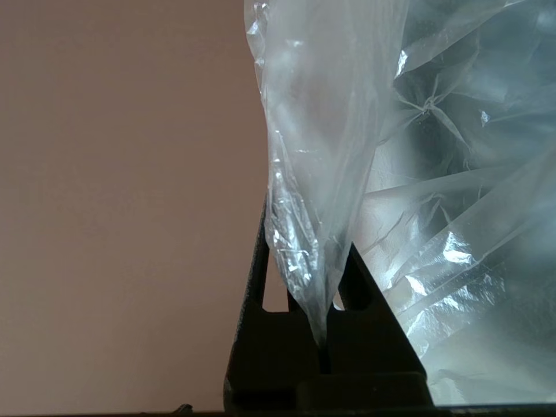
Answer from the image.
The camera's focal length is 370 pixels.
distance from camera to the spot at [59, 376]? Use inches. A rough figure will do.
Depth: 17 in.

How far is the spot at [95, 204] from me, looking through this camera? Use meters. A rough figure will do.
I'd say 0.39 m.

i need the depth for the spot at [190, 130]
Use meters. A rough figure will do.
I'd estimate 0.35 m.

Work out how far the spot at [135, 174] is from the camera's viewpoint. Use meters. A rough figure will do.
The camera is 0.37 m from the spot at [135, 174].

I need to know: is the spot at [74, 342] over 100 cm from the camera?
No

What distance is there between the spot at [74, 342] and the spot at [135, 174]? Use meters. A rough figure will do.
Around 0.22 m, point to point.

